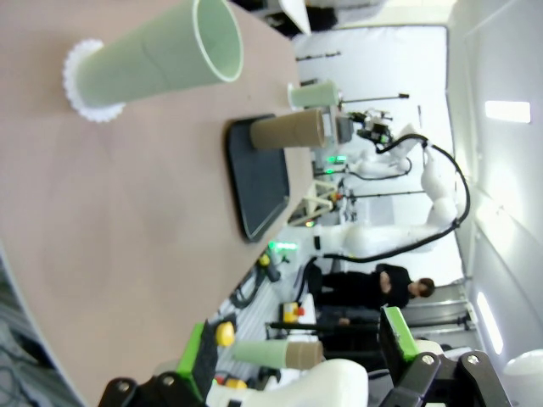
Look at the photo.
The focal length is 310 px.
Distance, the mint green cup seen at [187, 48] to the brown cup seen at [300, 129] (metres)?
About 0.38 metres.
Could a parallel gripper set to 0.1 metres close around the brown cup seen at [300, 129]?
Yep.
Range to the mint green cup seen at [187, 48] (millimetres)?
About 201 millimetres.
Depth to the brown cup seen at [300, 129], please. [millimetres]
About 556 millimetres.
